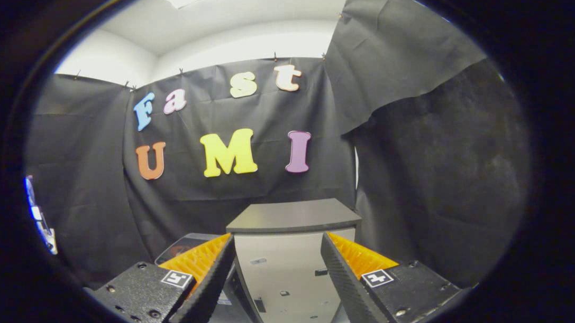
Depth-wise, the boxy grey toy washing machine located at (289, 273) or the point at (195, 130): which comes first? the boxy grey toy washing machine located at (289, 273)
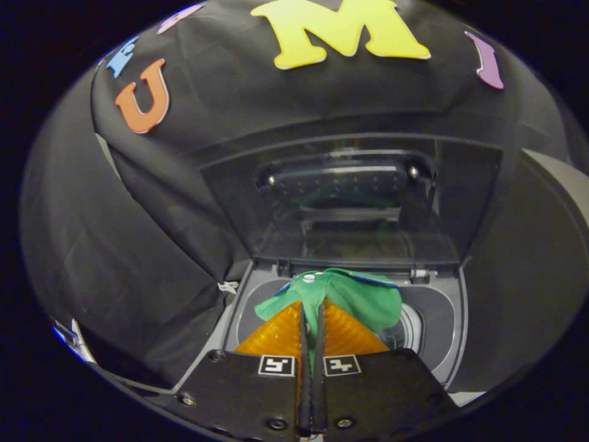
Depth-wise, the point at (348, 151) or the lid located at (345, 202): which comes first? the point at (348, 151)
